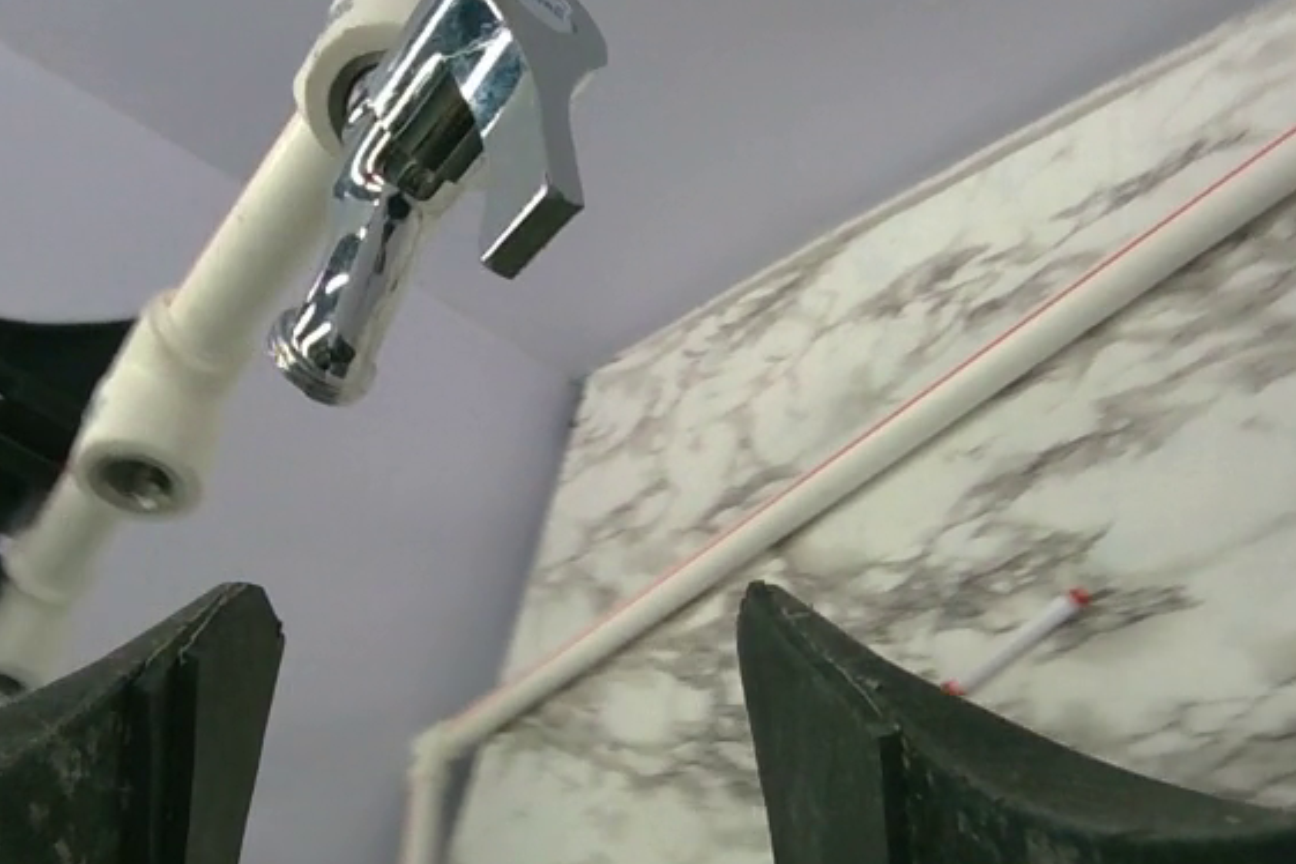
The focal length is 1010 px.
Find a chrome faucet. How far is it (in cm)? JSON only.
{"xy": [463, 102], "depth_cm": 15.6}
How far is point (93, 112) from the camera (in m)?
0.829
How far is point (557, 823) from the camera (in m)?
0.687
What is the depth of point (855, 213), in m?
0.739
